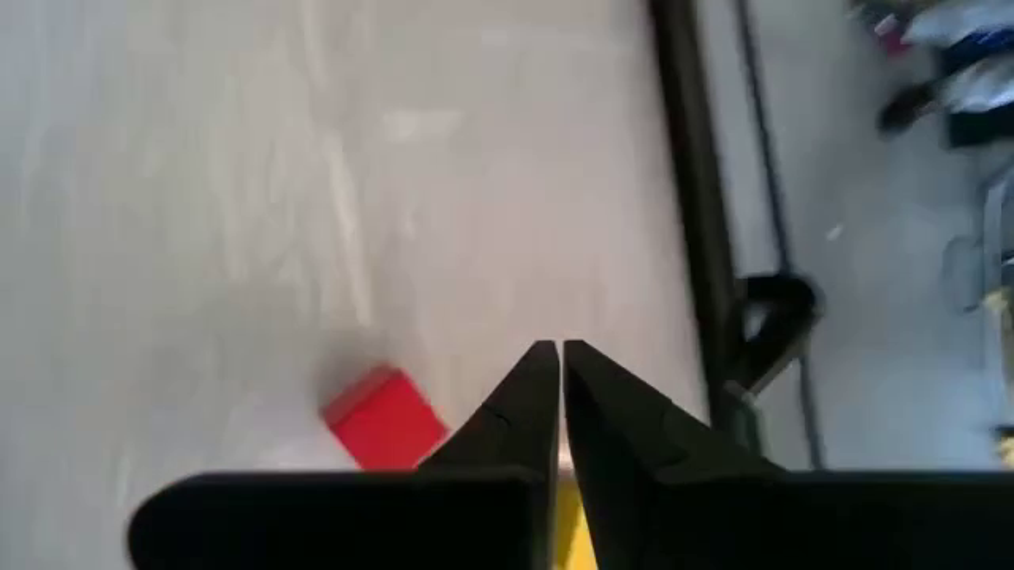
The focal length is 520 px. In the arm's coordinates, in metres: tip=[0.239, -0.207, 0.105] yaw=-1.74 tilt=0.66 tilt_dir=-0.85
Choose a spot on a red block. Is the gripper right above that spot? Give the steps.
Red block: pixel (384, 420)
Going straight down, the gripper lands at: (407, 363)
Error right in the picture ≈ -0.014 m
Error up in the picture ≈ -0.021 m
Picture right, in the arm's axes = (cos(yaw), sin(yaw)) = (cos(-1.74), sin(-1.74)) = (-0.168, -0.986)
Picture up, in the arm's axes = (-sin(yaw), cos(yaw)) = (0.986, -0.168)
Move = error right * picture right + error up * picture up = -0.014 * (-0.168, -0.986) + (-0.021) * (0.986, -0.168) = (-0.018, 0.017) m
Goal = tip + move = (0.239, -0.207) + (-0.018, 0.017) = (0.221, -0.190) m
Distance to move = sqrt((-0.018)^2 + 0.017^2) = 0.025 m
Lined up (within 0.02 m)? 0.025 >= 0.02, so no
